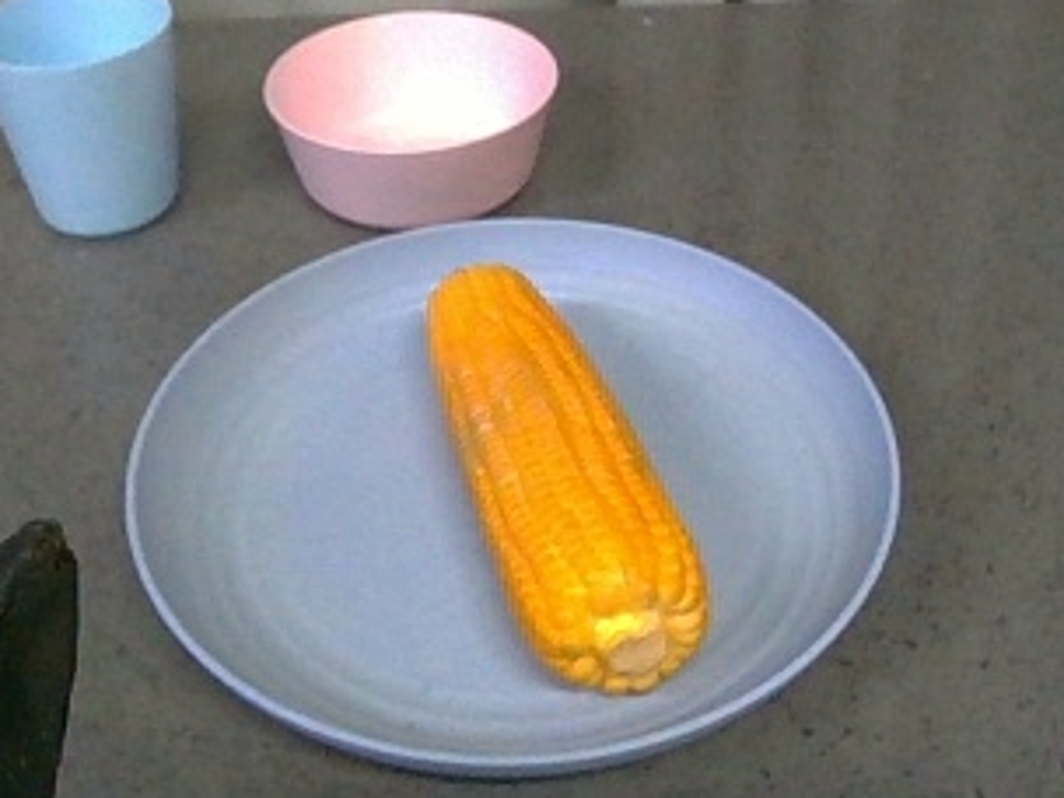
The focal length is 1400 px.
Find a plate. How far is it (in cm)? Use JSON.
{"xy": [302, 523], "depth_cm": 41.5}
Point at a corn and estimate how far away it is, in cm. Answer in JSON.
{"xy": [589, 540], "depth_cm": 35.1}
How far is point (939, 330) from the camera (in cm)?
49.4
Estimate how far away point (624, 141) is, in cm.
61.0
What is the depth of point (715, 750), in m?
0.352
